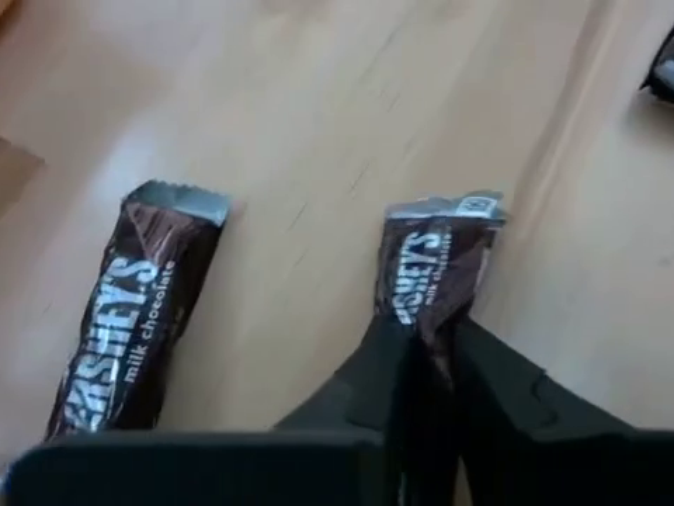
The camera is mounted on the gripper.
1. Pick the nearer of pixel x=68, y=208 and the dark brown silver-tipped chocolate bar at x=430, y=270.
The dark brown silver-tipped chocolate bar at x=430, y=270
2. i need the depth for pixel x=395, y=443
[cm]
7.6 centimeters
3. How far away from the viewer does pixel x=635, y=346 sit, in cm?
9.8 centimeters
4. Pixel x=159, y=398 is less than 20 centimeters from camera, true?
Yes
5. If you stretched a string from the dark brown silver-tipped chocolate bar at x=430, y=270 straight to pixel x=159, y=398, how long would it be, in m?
0.074 meters
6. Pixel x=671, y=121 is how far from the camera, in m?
0.111 meters
